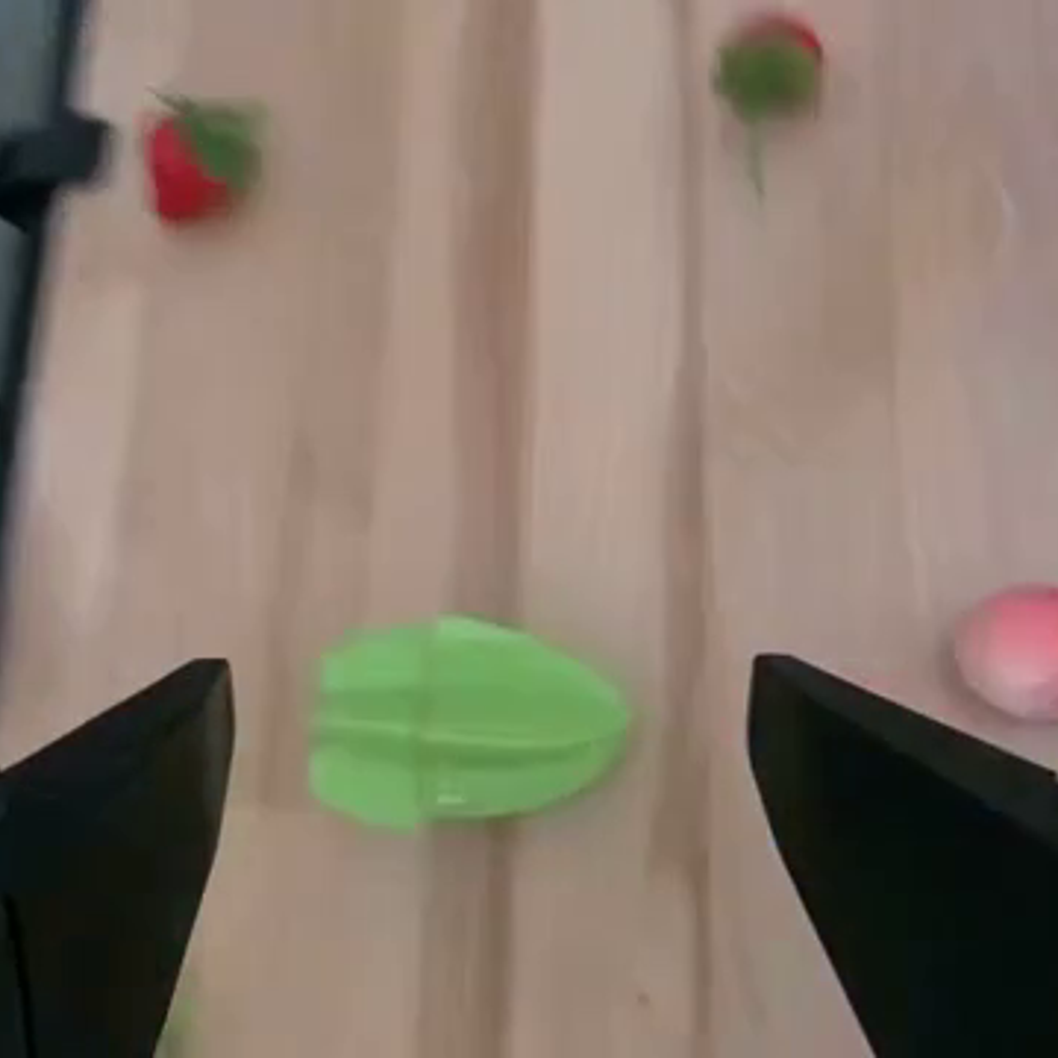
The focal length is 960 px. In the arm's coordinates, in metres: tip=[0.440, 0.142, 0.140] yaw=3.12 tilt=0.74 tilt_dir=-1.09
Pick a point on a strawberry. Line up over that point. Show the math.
Strawberry: at (198, 136)
Going straight down, the gripper lands at: (668, 755)
Offset right in the image ≈ -0.127 m
Offset up in the image ≈ 0.194 m
Image right, in the arm's axes = (cos(yaw), sin(yaw)) = (cos(3.12), sin(3.12)) = (-1.000, 0.022)
Image up, in the arm's axes = (-sin(yaw), cos(yaw)) = (-0.022, -1.000)
Move = offset right * image right + offset up * image up = -0.127 * (-1.000, 0.022) + 0.194 * (-0.022, -1.000) = (0.123, -0.197) m
Target = tip + move = (0.440, 0.142) + (0.123, -0.197) = (0.563, -0.055) m
Distance to move = sqrt(0.123^2 + (-0.197)^2) = 0.232 m
Lined up before the move (within 0.02 m)? 0.232 >= 0.02, so no
